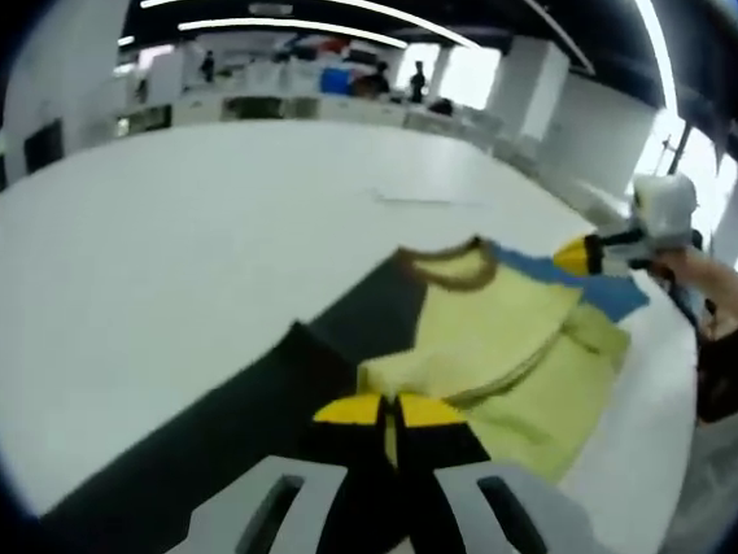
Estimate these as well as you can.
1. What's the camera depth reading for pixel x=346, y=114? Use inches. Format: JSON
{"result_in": 77.2}
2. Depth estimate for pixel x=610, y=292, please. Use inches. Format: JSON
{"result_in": 13.4}
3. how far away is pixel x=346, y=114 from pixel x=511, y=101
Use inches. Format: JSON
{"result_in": 118.5}
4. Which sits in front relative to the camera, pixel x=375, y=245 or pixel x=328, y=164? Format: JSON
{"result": "pixel x=375, y=245"}
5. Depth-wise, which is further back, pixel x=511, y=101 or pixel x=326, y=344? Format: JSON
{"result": "pixel x=511, y=101"}
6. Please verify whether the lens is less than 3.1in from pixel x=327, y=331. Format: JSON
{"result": false}
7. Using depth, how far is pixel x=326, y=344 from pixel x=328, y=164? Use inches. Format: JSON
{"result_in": 15.1}
